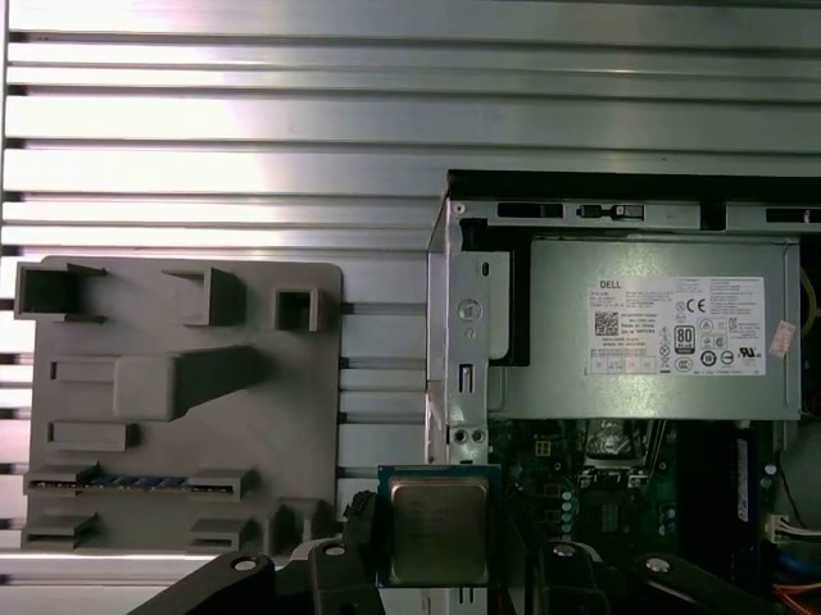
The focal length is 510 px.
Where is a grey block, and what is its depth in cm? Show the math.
Position in the image: (252, 447)
Edges: (32, 403), (338, 410)
Apparent size = sqrt((338 - 32)^2 + (410 - 403)^2) = 306 px
Actual size: about 22.1 cm
Distance = focal length * actual size / apparent size = 510 * 22.1 / 306 = 36.8 cm
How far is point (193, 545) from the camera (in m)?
0.34
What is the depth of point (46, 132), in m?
0.38
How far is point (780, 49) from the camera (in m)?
0.38
